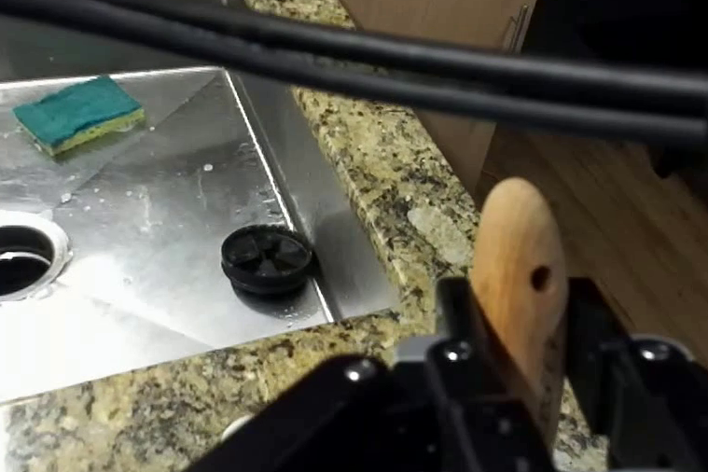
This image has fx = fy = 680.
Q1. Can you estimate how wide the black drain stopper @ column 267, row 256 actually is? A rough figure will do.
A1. 3 inches

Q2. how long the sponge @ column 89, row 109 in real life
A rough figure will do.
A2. 4 inches

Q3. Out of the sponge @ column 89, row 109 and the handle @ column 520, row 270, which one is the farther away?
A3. the sponge

